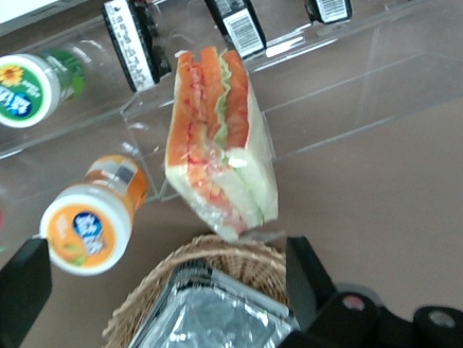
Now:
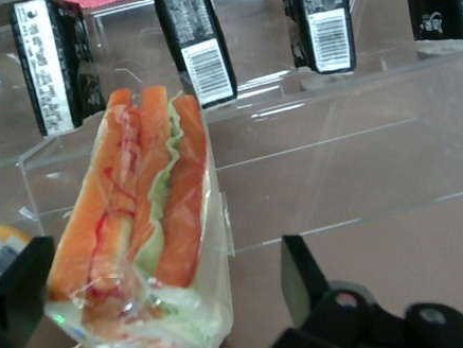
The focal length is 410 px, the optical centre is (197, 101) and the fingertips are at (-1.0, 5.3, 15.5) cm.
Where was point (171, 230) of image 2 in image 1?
[231, 126]
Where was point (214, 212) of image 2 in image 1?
[256, 118]
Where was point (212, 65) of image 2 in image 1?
[246, 27]
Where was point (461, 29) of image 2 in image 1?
out of view
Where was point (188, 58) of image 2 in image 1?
[228, 25]
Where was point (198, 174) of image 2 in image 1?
[244, 96]
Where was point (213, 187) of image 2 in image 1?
[255, 106]
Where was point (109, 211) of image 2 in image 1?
[193, 122]
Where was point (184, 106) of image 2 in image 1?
[230, 57]
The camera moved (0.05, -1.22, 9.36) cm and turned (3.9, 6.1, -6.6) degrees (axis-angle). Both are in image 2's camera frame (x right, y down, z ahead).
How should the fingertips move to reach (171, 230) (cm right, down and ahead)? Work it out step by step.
Same point in image 1: (231, 126)
Lens distortion: small
With the camera's turn undone = (231, 126) rotated by (-3.9, -6.1, 6.6) degrees = (183, 155)
Shift in y = 155 - 230 = -75 px
Pixels from centre = 155 - 101 = 54 px
Depth = (focal length × move down - pixels from centre × move ahead) / shift = (410 × (-1.22) - 54 × 9.36) / (-75) = (-500.2 - 505.44) / (-75) = -1005.64 / (-75) = 13.4 cm
Right of the camera = (x - centre x) × depth / focal length = (171 - 197) × 13.4 / 410 = -0.8 cm
Down from the camera = (y - centre y) × depth / focal length = (230 - 101) × 13.4 / 410 = 4.2 cm
Offset = (right, down, depth) - fingertips = (-0.8, 4.2, 13.4) - (-1.0, 5.3, 15.5) = (0.2, -1.1, -2.1) cm
Between the fingers? maybe
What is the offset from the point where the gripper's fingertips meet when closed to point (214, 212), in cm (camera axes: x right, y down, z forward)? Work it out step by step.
Same point in image 1: (256, 118)
Lens distortion: small
With the camera's turn undone = (256, 118) rotated by (-3.9, -6.1, 6.6) degrees = (208, 150)
Shift in y = 150 - 212 = -62 px
Pixels from centre = 150 - 101 = 49 px
Depth = (focal length × move down - pixels from centre × move ahead) / shift = (410 × (-1.22) - 49 × 9.36) / (-62) = (-500.2 - 458.64) / (-62) = -958.84 / (-62) = 15.5 cm
Right of the camera = (x - centre x) × depth / focal length = (214 - 197) × 15.5 / 410 = 0.6 cm
Down from the camera = (y - centre y) × depth / focal length = (212 - 101) × 15.5 / 410 = 4.2 cm
Offset = (right, down, depth) - fingertips = (0.6, 4.2, 15.5) - (-1.0, 5.3, 15.5) = (1.6, -1.1, 0.0) cm
Between the fingers? maybe
